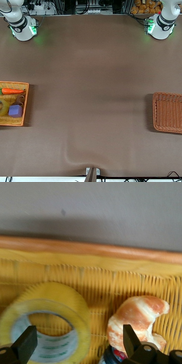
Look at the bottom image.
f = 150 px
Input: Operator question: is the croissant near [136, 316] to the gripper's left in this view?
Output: No.
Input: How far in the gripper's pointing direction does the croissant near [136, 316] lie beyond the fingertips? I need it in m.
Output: 0.017 m.
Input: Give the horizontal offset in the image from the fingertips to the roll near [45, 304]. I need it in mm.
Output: Left 39 mm.
